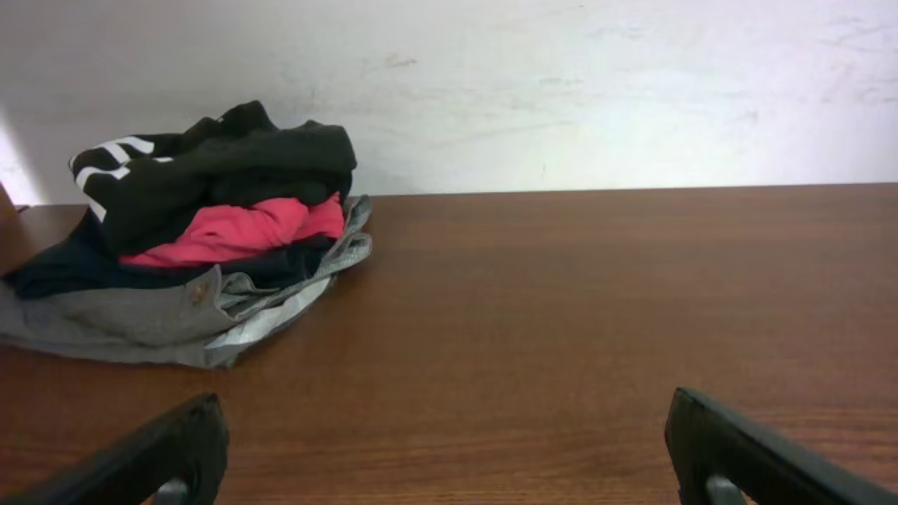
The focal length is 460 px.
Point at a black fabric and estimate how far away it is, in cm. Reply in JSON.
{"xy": [239, 162], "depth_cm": 37.2}
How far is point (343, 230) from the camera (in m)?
0.444
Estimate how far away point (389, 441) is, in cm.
28.7
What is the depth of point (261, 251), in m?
0.377
